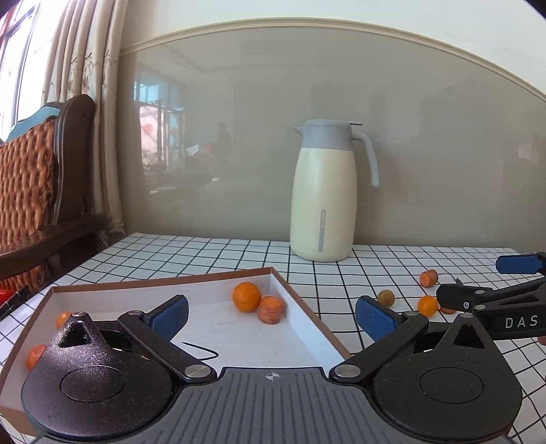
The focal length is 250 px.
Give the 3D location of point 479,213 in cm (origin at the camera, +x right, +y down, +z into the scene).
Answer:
(59.4, -6.5, 55.4)

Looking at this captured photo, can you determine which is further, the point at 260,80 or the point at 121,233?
the point at 121,233

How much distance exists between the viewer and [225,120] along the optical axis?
565 millimetres

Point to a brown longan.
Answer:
(385, 297)

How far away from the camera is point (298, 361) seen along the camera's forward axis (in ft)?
0.804

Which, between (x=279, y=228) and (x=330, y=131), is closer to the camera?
(x=330, y=131)

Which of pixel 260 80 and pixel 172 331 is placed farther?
pixel 260 80

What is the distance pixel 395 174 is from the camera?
559mm

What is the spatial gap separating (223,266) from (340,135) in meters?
0.325

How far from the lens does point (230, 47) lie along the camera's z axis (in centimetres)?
50.5

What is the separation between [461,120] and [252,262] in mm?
652

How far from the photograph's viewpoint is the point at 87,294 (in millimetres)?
274

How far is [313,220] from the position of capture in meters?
0.468

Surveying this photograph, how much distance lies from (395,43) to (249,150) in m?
0.483

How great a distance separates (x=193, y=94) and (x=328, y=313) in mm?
581

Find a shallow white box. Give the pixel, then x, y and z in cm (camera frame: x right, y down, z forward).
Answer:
(309, 329), at (3.9, 10.0, 26.1)

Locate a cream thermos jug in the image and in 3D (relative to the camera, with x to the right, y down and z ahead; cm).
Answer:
(324, 196), at (9.3, -7.2, 45.4)

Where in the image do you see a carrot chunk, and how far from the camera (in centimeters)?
[271, 309], 30.3 centimeters

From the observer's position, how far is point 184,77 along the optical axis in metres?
0.537

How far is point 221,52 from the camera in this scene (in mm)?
510

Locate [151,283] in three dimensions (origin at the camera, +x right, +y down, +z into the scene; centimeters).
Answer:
(-16.2, 6.2, 30.7)
